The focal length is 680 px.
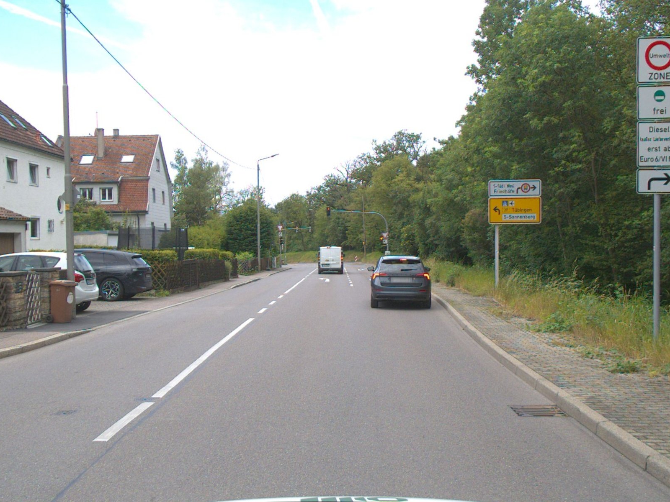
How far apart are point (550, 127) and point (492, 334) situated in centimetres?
1501

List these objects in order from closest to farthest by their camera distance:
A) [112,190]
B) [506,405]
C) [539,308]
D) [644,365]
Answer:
[506,405]
[644,365]
[539,308]
[112,190]

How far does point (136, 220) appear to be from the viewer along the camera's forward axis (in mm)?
58664

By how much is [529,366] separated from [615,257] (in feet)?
55.8

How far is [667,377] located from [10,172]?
34232 millimetres

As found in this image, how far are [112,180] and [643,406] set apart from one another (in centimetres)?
5750

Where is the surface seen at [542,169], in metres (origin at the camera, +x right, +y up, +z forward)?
(8.51, 3.20, 27.89)

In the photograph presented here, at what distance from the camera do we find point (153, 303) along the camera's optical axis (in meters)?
23.5

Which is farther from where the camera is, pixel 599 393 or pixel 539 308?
pixel 539 308

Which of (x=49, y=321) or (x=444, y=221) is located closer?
(x=49, y=321)

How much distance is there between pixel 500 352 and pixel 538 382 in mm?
2337

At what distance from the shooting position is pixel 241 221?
60.0 m

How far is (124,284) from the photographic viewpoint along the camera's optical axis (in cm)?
2276

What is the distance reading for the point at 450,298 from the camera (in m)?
23.0

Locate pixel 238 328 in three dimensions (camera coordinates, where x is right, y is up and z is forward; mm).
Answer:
(-2086, -1591, 14588)

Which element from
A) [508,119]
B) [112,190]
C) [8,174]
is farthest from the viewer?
[112,190]

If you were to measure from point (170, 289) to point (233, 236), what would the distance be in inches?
1340

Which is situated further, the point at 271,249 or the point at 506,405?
the point at 271,249

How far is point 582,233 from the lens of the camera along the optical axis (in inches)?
1074

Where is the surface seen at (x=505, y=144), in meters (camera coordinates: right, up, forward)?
(7.01, 4.18, 28.00)

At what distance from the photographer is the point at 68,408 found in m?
7.06

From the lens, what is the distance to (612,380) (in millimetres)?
8162

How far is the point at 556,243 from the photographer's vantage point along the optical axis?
28715mm
